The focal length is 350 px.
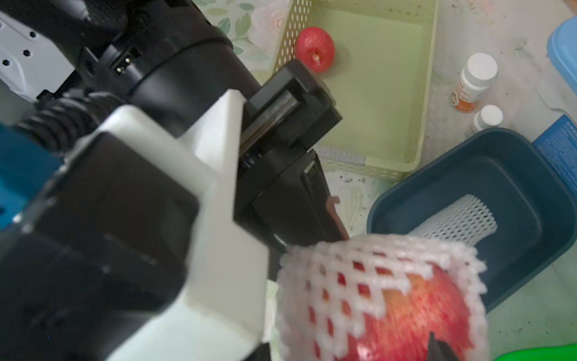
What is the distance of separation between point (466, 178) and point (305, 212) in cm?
39.6

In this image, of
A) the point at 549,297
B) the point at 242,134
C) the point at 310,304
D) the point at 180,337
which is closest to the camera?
the point at 180,337

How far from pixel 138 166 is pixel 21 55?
1.280 feet

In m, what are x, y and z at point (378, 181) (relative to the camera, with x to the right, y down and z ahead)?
(0.129, 0.001, 0.476)

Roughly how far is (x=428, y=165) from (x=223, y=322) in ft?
1.269

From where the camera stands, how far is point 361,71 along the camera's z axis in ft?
1.731

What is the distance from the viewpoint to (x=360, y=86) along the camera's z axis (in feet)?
1.709

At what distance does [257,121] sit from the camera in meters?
0.141

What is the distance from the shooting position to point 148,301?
67 millimetres

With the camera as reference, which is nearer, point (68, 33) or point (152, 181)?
point (152, 181)

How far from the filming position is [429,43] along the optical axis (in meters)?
0.450

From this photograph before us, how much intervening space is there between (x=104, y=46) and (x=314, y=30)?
38.4 centimetres

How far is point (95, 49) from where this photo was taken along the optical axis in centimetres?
15.5

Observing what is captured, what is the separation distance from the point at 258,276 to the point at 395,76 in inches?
19.68

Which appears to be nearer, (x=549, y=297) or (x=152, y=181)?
(x=152, y=181)

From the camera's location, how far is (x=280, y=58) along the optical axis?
47.4 cm

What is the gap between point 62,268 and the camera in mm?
62

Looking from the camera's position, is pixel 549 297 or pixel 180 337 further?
pixel 549 297

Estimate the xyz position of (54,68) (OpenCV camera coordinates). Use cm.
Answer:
(-23.4, -10.9, 39.6)

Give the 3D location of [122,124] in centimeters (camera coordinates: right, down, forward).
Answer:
(-3.6, -1.2, 8.3)

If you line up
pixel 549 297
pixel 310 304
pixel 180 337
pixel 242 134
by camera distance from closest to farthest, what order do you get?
pixel 180 337 → pixel 310 304 → pixel 242 134 → pixel 549 297

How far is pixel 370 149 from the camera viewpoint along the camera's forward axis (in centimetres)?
48.9

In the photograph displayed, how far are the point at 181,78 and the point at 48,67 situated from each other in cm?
32.0
